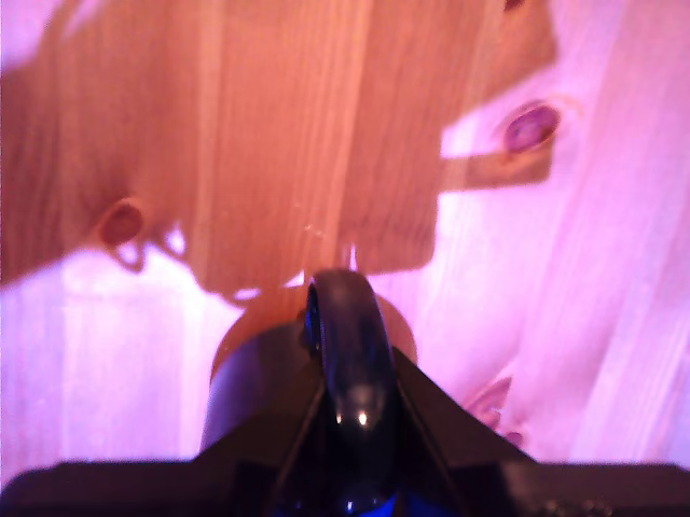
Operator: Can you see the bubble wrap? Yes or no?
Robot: No
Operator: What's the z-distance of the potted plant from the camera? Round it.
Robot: Potted plant not visible
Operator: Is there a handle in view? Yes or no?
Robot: Yes
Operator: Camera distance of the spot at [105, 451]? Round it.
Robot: 0.20 m
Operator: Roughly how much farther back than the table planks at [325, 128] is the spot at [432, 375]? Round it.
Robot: 0.05 m
